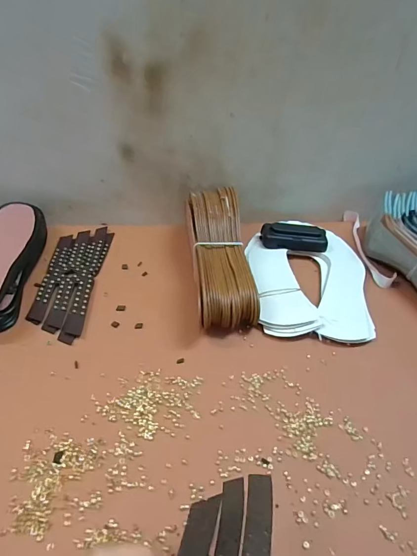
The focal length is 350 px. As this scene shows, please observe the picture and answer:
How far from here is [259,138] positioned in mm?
559

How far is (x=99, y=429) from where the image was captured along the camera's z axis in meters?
0.361

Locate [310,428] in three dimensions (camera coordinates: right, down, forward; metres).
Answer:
(0.109, 0.162, 0.377)

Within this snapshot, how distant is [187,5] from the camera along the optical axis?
0.432 m

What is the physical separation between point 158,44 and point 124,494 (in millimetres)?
517

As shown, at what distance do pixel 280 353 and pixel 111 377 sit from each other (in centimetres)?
20.8

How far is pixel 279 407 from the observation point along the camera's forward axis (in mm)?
394

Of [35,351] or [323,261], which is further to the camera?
[323,261]

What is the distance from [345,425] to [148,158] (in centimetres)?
45.4

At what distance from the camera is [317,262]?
57.1cm

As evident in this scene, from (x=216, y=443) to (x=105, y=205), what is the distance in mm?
415

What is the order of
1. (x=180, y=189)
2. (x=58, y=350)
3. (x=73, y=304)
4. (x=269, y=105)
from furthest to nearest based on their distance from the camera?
(x=180, y=189) → (x=269, y=105) → (x=73, y=304) → (x=58, y=350)

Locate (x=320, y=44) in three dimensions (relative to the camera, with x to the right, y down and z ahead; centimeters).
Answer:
(15.3, -32.0, 48.2)

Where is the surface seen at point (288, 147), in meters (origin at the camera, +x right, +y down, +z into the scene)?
(0.131, -0.214, 0.577)

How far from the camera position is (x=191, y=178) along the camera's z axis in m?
0.579

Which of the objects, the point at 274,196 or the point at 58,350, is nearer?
the point at 58,350

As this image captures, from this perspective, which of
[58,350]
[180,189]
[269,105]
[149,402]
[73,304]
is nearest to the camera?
[149,402]

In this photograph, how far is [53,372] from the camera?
0.402 meters

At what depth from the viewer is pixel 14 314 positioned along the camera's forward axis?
0.451 metres

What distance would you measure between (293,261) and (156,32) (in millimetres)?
381

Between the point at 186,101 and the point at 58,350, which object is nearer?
the point at 58,350

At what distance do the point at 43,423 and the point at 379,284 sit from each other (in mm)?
497

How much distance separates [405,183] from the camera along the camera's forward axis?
66.1 cm
